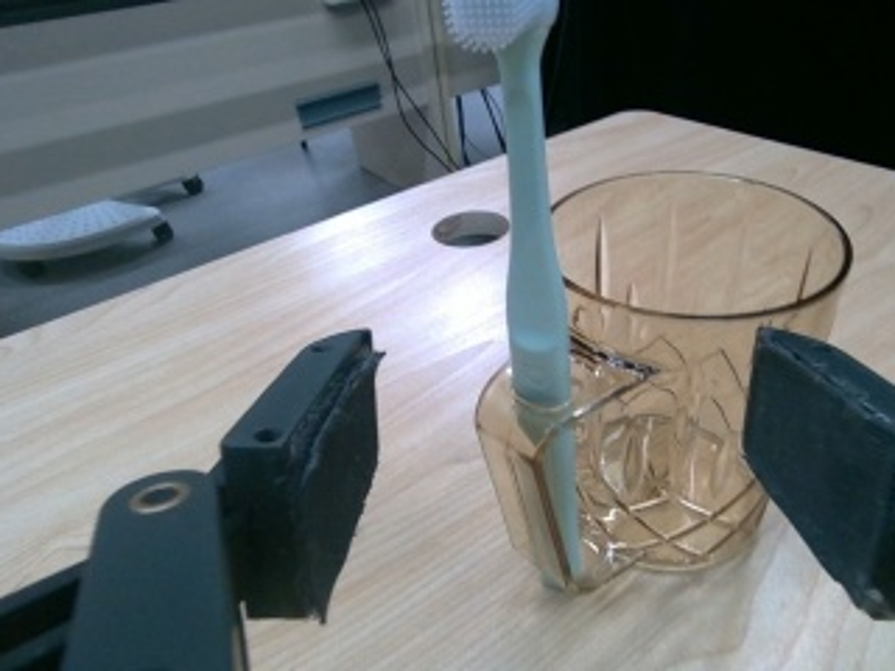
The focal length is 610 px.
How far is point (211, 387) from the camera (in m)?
0.28
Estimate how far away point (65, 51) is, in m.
1.08
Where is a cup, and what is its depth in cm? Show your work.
Pixel: (706, 258)
Opposite edges: (573, 588), (722, 178)
Span in the image = sqrt((722 - 573)^2 + (588 - 178)^2) = 436 px
Physical span: about 13.0 cm
Depth = focal length * physical span / span in the image = 610 * 13.0 / 436 = 18.2 cm
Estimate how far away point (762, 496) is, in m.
0.18
